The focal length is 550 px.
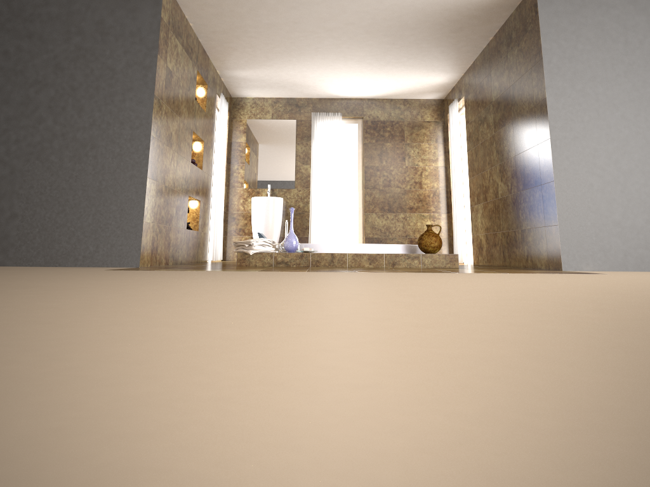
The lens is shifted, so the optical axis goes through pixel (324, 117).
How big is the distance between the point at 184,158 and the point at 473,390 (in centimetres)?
544

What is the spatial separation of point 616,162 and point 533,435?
475cm

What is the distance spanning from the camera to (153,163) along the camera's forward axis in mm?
4653

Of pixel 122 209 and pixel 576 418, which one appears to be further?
pixel 122 209

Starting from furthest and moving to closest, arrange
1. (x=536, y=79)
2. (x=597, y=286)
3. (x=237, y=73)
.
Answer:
(x=237, y=73) > (x=536, y=79) > (x=597, y=286)

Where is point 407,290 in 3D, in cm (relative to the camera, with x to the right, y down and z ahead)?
(28, 59, 188)

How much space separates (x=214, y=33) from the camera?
614cm

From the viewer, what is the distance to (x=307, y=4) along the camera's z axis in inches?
213

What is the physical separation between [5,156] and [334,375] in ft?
15.7

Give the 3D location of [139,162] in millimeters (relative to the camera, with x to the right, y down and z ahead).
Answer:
(-1532, 368, 4527)

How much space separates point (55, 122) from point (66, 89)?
0.98 ft

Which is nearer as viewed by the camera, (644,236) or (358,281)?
(358,281)

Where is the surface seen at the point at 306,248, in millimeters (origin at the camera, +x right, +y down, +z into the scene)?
(-169, 1184, 4960)

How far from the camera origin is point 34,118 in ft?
15.1

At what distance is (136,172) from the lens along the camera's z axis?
4506mm

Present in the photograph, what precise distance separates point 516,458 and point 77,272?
3.39 m

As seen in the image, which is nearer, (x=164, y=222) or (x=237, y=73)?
(x=164, y=222)

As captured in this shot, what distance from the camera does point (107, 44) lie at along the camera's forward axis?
4.77 meters

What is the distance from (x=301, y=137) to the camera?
8.49 meters

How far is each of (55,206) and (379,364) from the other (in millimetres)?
4455

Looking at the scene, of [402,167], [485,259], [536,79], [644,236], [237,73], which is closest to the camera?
[644,236]

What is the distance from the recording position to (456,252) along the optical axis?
296 inches

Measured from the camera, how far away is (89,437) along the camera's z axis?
36cm
